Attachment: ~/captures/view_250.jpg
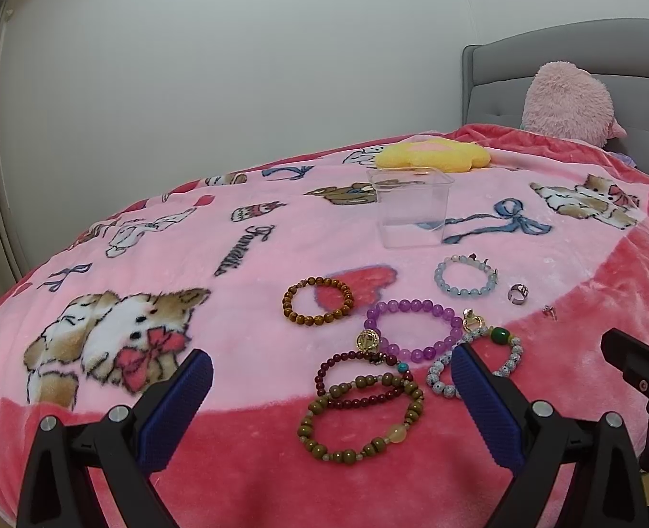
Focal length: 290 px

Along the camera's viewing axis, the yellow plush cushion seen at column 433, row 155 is twenty-five inches out.
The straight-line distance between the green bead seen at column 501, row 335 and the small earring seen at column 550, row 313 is three inches.
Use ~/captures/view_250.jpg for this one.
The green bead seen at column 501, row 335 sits seven inches from the camera.
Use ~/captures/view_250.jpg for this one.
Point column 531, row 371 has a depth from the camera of six inches.
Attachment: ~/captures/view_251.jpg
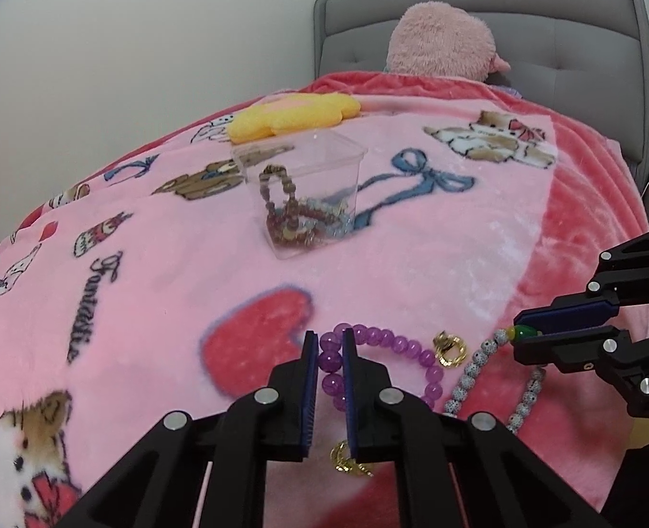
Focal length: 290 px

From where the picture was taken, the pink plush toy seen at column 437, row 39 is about twenty-seven inches away.
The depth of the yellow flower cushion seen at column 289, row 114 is twenty-one inches.
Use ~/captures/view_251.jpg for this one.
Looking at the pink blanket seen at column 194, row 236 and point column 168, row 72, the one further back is point column 168, row 72.
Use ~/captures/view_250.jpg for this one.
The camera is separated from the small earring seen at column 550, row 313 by eight inches.
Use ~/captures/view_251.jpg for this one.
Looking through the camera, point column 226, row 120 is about thirty-four inches away.
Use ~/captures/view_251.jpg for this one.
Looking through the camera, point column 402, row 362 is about six inches away.
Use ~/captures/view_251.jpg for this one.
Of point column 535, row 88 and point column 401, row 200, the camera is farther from point column 535, row 88.
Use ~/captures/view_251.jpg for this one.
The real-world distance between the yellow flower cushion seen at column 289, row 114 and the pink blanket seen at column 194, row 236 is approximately fifteen inches.
